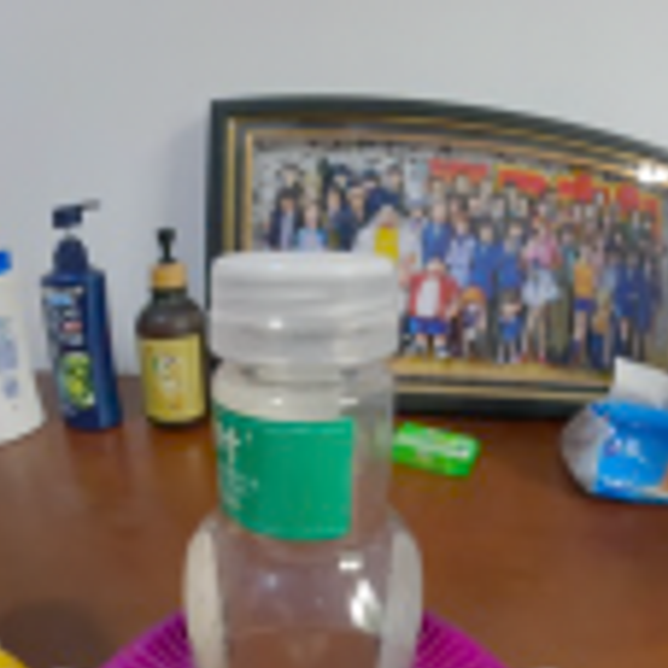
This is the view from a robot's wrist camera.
Q1. Give me the range from the camera to the table at (x=588, y=547).
A1. ~33.8 centimeters

Q2. Based on this photo, what's the distance between the spot at pixel (x=618, y=260) and the table at (x=588, y=547)?
A2. ~34.8 centimeters

Q3. Would the spot at pixel (x=178, y=32) be more than 40 centimeters from the camera in this shot?
A3. yes

Q4. Give the range difference of the spot at pixel (x=618, y=260) relative to the spot at pixel (x=38, y=512).
A4. ~18.4 centimeters

